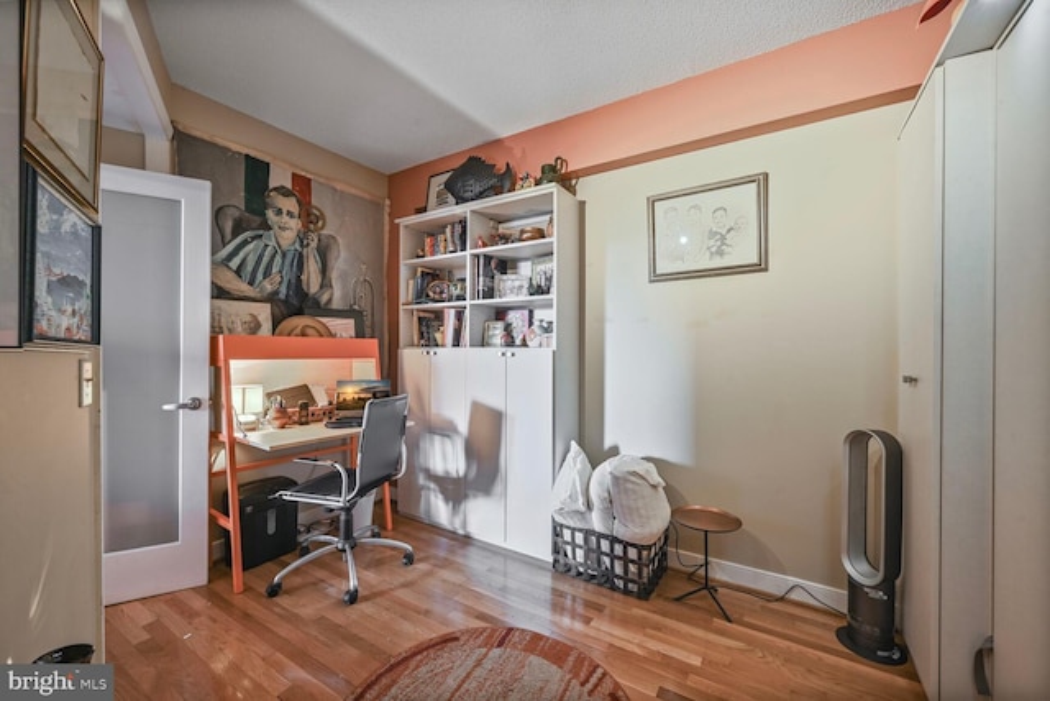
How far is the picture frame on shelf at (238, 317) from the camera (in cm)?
244.9
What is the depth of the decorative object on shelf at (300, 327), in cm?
271.7
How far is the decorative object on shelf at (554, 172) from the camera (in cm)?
245.6
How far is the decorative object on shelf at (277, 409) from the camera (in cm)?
233.0
